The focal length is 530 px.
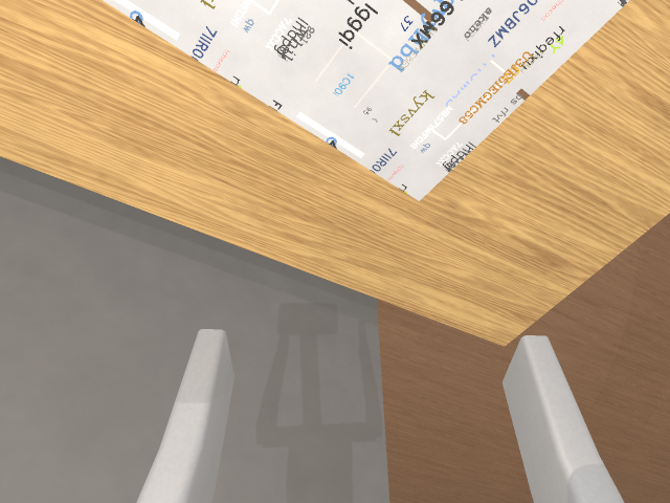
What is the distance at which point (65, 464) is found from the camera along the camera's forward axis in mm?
536

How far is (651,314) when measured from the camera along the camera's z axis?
174.8cm

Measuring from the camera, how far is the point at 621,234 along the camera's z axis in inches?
18.37

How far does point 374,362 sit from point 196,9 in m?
0.62

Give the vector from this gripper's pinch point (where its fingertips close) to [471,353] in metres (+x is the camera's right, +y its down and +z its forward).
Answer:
(0.485, 0.343, 1.776)

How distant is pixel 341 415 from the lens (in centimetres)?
74.3

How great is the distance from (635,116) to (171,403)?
0.56 metres

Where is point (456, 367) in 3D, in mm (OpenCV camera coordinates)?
(454, 430, 1958)

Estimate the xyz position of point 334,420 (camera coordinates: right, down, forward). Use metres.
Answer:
(-0.001, 0.235, 0.731)

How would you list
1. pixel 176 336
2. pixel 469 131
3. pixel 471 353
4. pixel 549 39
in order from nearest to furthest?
1. pixel 549 39
2. pixel 469 131
3. pixel 176 336
4. pixel 471 353

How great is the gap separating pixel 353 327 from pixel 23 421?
48.4 cm

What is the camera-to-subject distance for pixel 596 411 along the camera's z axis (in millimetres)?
2157

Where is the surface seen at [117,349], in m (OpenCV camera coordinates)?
(-0.267, 0.120, 0.646)

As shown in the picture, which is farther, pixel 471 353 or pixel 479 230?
pixel 471 353

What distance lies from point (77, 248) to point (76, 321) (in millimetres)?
118

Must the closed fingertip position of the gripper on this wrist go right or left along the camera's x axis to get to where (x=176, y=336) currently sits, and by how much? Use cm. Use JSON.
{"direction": "left", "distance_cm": 21.9}

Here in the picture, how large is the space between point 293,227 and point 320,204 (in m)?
0.04

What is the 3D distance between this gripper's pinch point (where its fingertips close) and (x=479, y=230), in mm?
363

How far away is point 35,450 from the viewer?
0.53 metres

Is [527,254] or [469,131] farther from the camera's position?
[527,254]

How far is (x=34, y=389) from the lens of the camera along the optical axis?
569 mm

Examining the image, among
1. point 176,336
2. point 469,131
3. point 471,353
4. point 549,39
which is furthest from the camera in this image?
point 471,353

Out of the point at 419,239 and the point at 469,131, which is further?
the point at 419,239

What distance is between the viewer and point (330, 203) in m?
0.45

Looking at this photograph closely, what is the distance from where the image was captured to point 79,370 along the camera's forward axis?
60.6 centimetres

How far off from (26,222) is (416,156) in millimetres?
558

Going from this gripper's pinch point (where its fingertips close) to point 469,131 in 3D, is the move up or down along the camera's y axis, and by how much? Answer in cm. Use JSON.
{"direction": "up", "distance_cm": 11.6}
